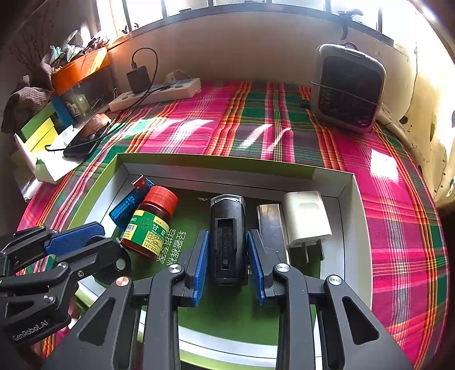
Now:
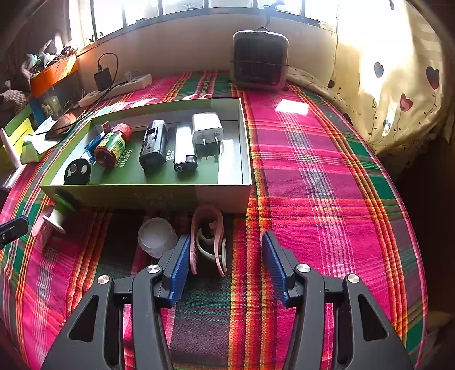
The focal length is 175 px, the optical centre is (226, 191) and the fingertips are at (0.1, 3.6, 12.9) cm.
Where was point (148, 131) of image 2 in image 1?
[220, 221]
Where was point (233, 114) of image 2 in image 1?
[336, 190]
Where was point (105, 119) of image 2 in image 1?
[138, 158]
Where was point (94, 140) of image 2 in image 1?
[121, 204]
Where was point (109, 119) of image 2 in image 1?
[144, 161]
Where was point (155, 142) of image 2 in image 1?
[236, 256]
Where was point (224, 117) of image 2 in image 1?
[322, 192]
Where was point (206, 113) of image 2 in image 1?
[306, 196]
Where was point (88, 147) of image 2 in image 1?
[114, 216]
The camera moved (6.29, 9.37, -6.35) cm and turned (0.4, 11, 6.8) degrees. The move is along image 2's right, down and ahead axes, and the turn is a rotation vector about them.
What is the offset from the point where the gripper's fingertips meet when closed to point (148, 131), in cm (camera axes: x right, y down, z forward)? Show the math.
In image 1: (220, 221)
Lens distortion: too large to triangulate
Estimated depth ≈ 18.2 cm
Right of the camera ≈ -9.0 cm
Down from the camera ≈ -7.0 cm
Offset = (right, down, depth) - fingertips = (-9.0, -7.0, 18.2) - (0.1, 3.6, 12.9) = (-9.1, -10.6, 5.3) cm
If I closed now, would that point be between the fingertips? no
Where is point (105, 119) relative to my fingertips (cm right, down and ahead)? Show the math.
In image 1: (138, 158)
Lens distortion: too large to triangulate
Estimated depth ≈ 21.1 cm
Right of the camera ≈ -19.0 cm
Down from the camera ≈ -11.4 cm
Offset = (right, down, depth) - fingertips = (-19.0, -11.4, 21.1) - (0.1, 3.6, 12.9) = (-19.1, -15.0, 8.2) cm
If I closed now, would that point be between the fingertips? no
